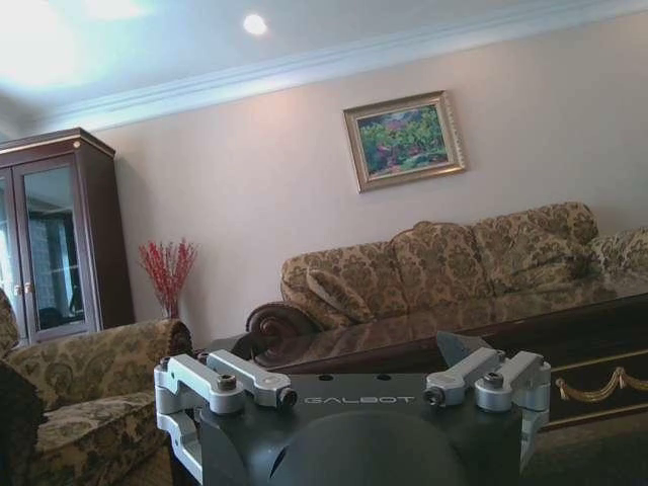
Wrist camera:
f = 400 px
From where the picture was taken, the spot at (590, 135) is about 9 ft away.
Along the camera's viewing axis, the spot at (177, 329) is 5 ft out.
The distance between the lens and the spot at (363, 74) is 10 ft.
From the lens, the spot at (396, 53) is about 9 ft away.
